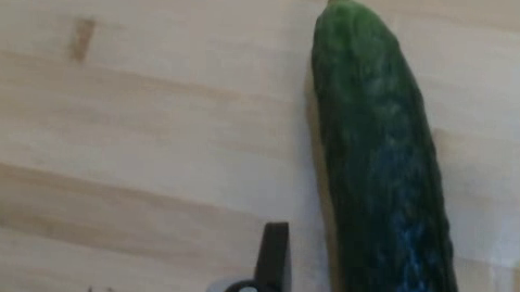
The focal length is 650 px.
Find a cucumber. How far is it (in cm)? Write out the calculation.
Location: (383, 176)
Edge pixels: (328, 176), (436, 161)
Span in pixels = √((436 − 328)² + (176 − 161)²) = 109 px
Actual span ≈ 3.7 cm
Depth = focal length × actual span / span in pixels = 650 × 3.7 / 109 = 22.1 cm
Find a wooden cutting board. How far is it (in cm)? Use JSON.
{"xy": [138, 22], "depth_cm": 28.6}
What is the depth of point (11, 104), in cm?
27.7
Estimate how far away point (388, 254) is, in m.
0.207
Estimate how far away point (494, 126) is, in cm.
26.0
